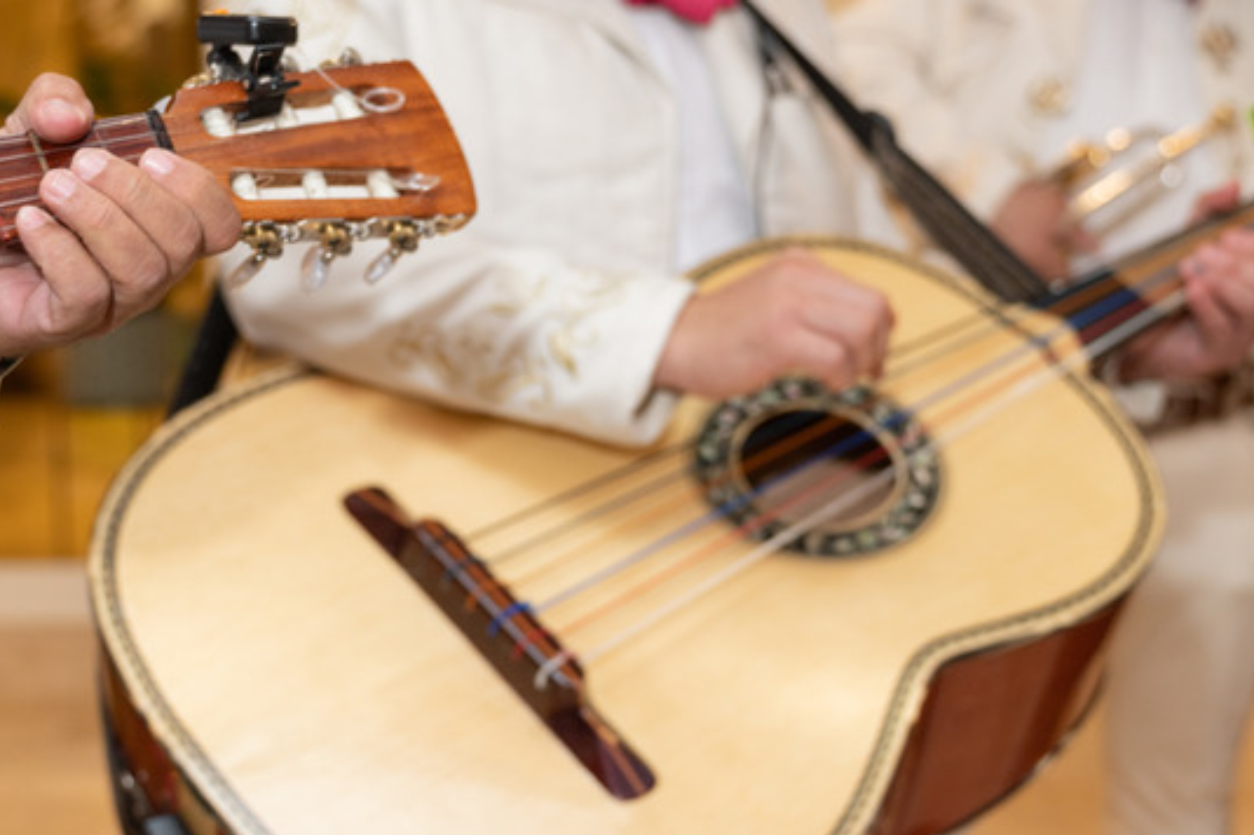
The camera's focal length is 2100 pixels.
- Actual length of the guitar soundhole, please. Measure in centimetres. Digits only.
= 15.9
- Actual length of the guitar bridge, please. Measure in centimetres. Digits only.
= 22.7
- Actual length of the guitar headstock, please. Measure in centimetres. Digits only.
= 15.0
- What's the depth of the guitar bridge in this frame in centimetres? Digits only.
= 115.9
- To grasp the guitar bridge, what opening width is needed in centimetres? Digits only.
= 3.6
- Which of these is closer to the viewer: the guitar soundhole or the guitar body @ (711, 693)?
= guitar body
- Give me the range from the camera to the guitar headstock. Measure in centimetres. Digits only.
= 100.3
